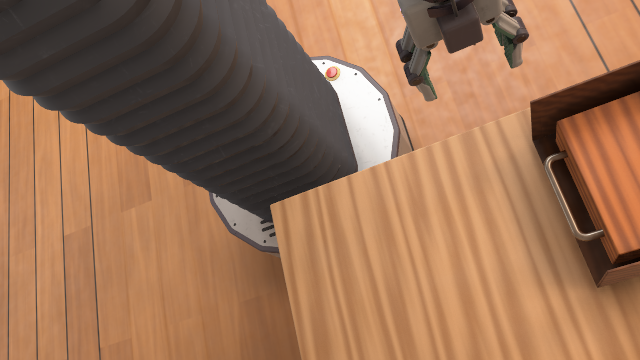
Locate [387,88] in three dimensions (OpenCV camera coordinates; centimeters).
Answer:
(22.0, -29.8, 175.4)

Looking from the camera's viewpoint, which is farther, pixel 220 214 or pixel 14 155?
pixel 14 155

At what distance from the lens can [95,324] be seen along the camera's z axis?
6.240 feet

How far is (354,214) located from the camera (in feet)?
2.759

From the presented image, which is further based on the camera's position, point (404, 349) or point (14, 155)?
point (14, 155)

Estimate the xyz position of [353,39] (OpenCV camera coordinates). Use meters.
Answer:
(0.116, -0.486, 1.861)

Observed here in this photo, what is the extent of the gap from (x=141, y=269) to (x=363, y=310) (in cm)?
131.5

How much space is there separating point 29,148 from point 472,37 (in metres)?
2.308

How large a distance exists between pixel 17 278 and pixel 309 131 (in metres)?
1.586

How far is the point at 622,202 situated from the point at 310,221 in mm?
440

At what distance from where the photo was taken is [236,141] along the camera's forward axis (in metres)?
1.022

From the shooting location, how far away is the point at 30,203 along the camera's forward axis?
7.240ft

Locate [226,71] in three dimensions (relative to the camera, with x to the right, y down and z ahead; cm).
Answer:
(-14.6, -17.0, 84.1)

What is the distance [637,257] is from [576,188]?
116 millimetres

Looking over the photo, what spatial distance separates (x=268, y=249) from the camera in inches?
56.95

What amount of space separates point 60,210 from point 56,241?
125 millimetres

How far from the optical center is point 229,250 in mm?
1790

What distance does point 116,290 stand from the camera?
6.276ft

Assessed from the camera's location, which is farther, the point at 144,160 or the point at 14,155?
the point at 14,155

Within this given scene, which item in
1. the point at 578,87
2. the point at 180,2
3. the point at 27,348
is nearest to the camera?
the point at 578,87

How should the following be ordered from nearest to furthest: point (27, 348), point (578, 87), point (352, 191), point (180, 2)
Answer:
point (578, 87), point (180, 2), point (352, 191), point (27, 348)

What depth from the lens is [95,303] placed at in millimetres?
1930

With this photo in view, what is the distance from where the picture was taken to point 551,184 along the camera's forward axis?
0.689m
